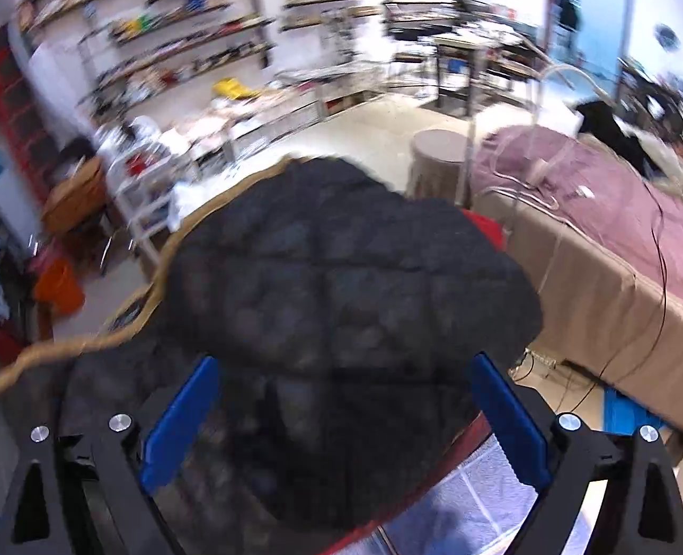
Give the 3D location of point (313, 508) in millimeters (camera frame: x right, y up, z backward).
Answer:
(-17, -139, -159)

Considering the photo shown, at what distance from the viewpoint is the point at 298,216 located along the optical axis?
206mm

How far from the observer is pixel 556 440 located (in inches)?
2.54

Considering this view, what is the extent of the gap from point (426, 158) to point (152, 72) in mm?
2050

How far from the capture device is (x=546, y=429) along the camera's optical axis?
0.223 feet

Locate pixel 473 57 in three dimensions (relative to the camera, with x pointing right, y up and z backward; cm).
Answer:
(119.4, 197.4, -226.8)

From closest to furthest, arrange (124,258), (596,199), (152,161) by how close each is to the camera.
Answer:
(596,199) → (152,161) → (124,258)

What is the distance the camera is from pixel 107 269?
181.1 centimetres

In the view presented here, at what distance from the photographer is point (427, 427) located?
0.182 metres

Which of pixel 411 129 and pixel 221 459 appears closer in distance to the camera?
pixel 221 459

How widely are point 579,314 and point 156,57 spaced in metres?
2.862

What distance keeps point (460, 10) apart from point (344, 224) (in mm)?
5328

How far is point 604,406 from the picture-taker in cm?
93.4

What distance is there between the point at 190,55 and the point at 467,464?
2843 mm

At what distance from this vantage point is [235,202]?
0.201 meters

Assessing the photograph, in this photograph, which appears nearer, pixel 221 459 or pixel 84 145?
pixel 221 459

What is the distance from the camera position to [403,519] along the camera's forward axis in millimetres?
402

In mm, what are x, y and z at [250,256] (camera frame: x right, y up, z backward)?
(-55, 13, -191)

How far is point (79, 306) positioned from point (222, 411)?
85.13 inches

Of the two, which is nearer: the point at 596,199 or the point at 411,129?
the point at 596,199

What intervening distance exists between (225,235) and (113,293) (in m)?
2.001

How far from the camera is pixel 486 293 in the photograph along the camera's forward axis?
199 mm

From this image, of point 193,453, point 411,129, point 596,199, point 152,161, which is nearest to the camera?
point 193,453
